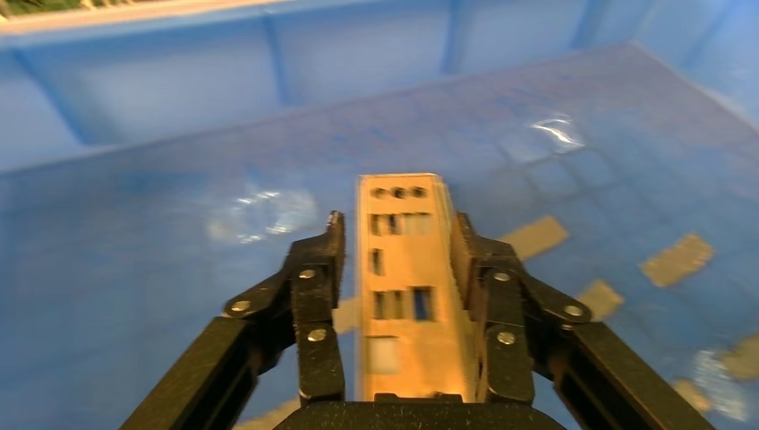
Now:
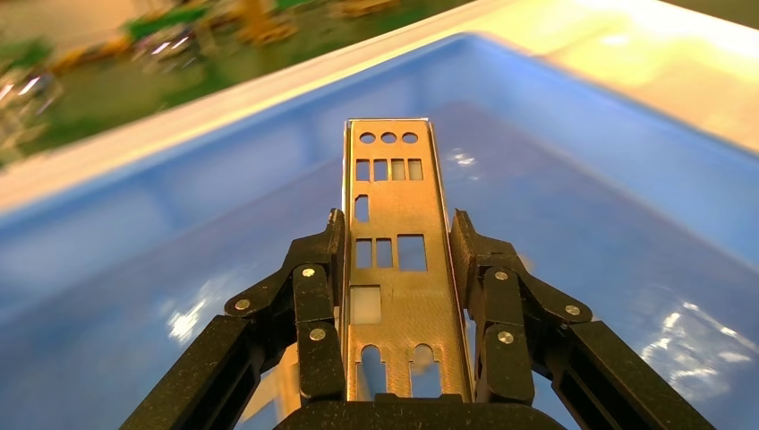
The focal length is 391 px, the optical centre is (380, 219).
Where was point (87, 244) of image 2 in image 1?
[203, 85]
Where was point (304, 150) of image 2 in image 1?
[455, 44]
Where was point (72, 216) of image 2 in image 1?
[196, 45]
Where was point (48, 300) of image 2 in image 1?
[152, 140]
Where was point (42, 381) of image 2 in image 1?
[135, 218]
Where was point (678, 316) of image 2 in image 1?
out of view
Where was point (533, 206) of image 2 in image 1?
[738, 175]
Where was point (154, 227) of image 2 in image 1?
[274, 87]
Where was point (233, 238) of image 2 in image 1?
[355, 124]
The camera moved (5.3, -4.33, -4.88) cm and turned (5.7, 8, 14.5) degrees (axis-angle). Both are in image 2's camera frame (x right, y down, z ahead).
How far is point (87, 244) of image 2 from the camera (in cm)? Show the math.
Match in image 1: (203, 85)
Lens distortion: small
Without the rotation = (203, 85) rotated by (-5.7, -8, -14.5) degrees = (112, 176)
Shift in y = 176 - 244 = -68 px
Pixels from centre = 176 - 219 = -43 px
Depth = (focal length · move down - pixels from centre · move ahead) / shift = (391 · (-4.33) - (-43) · (-4.88)) / (-68) = (-1693.03 - 209.84) / (-68) = -1902.87 / (-68) = 28.0 cm
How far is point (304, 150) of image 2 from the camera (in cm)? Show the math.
Match in image 1: (455, 44)
Lens distortion: small
Without the rotation = (455, 44) rotated by (-5.7, -8, -14.5) degrees = (359, 84)
Shift in y = 84 - 150 = -66 px
Pixels from centre = 84 - 219 = -135 px
Depth = (focal length · move down - pixels from centre · move ahead) / shift = (391 · (-4.33) - (-135) · (-4.88)) / (-66) = (-1693.03 - 658.8) / (-66) = -2351.83 / (-66) = 35.6 cm
